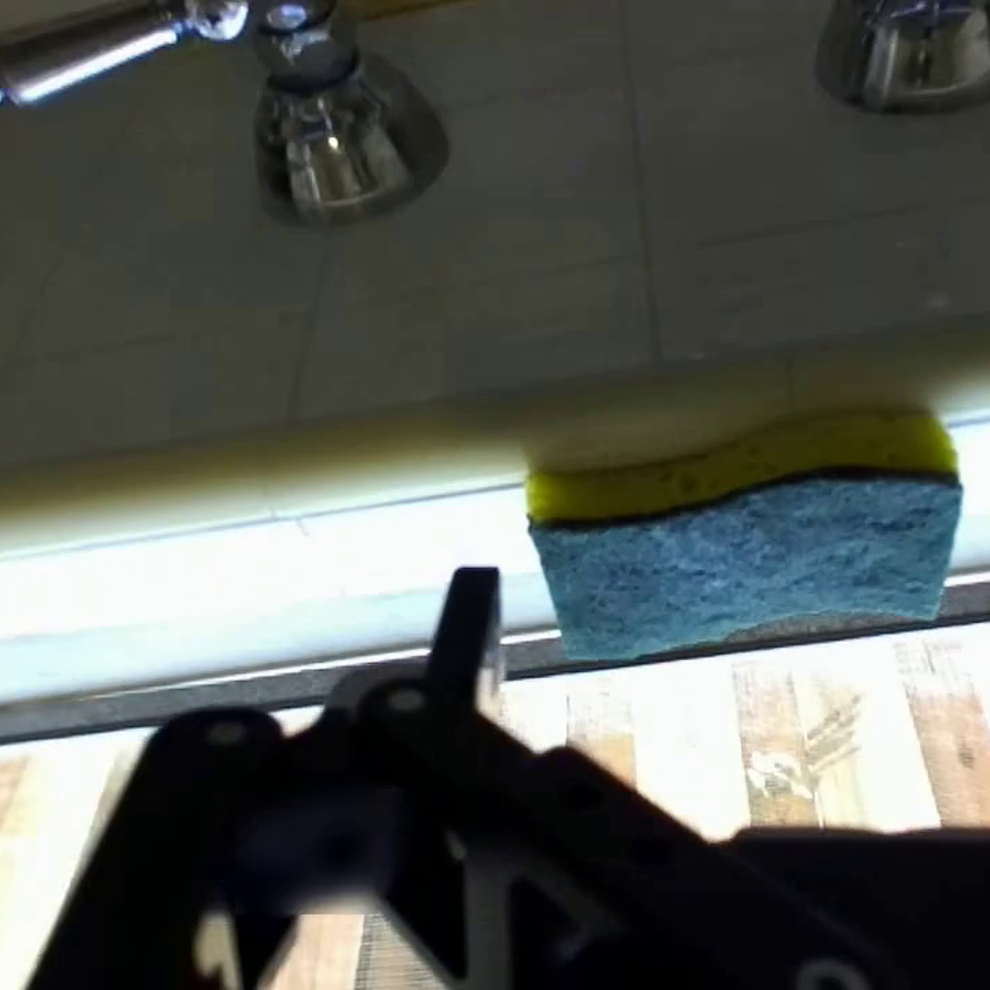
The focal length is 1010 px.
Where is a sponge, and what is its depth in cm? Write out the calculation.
Pixel: (751, 534)
Edge pixels: (542, 562), (960, 505)
Size in pixels = sqrt((960 - 542)**2 + (562 - 505)**2) = 422 px
Actual size ~ 11.2 cm
Depth = focal length * actual size / size in pixels = 1010 * 11.2 / 422 = 26.8 cm
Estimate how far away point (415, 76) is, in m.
0.41
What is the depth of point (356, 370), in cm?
30.2
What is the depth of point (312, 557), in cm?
31.1
